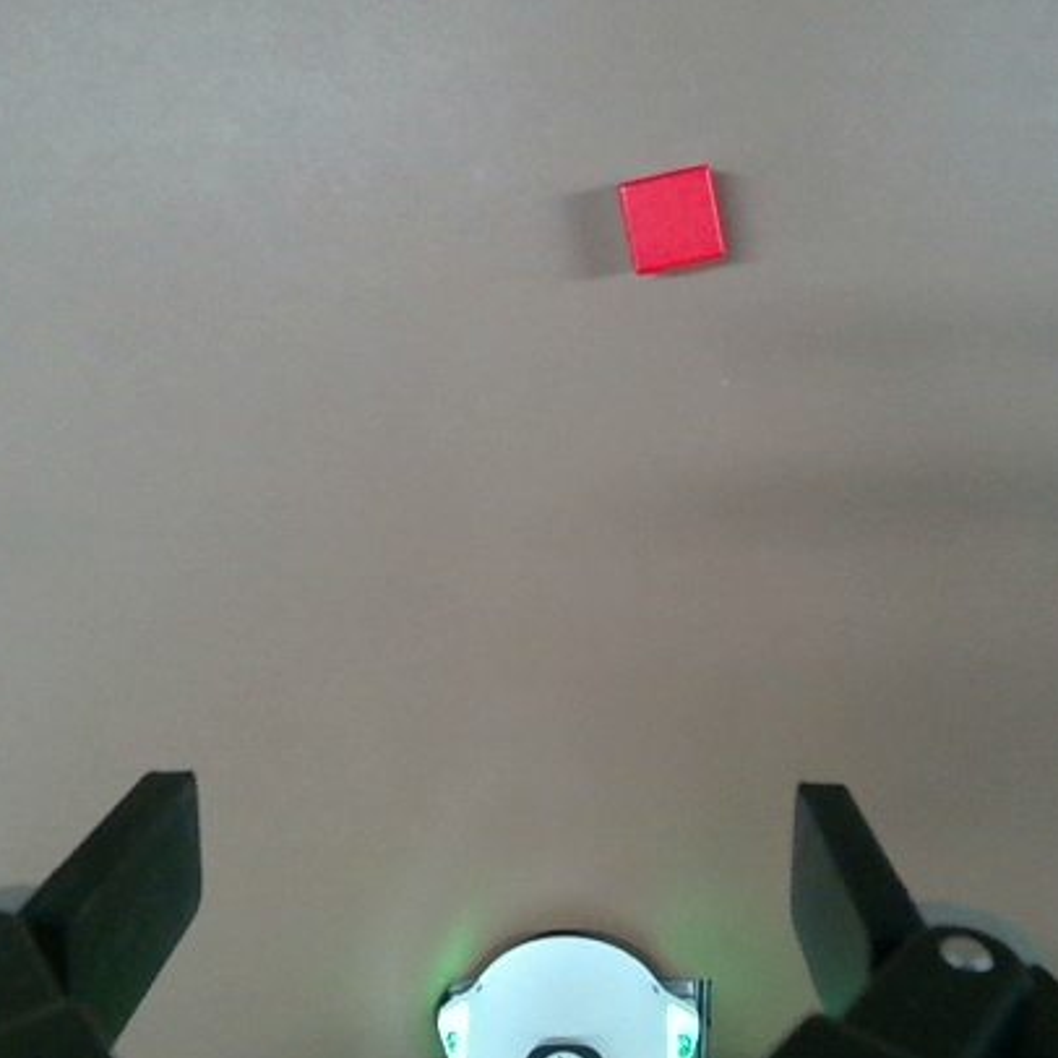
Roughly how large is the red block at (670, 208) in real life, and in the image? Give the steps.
Actual size ≈ 5.1 cm
Edge pixels: (662, 173), (684, 267)
Size in pixels = sqrt((684 - 662)^2 + (267 - 173)^2) = 97 px
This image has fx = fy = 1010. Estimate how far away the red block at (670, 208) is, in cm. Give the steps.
Distance = focal length * actual size / size in pixels = 1010 * 5.1 / 97 = 53.1 cm
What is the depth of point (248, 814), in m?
0.702
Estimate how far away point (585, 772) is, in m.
0.683
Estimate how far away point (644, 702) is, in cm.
66.8
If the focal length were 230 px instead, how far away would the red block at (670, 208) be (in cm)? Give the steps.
Distance = focal length * actual size / size in pixels = 230 * 5.1 / 97 = 12.1 cm
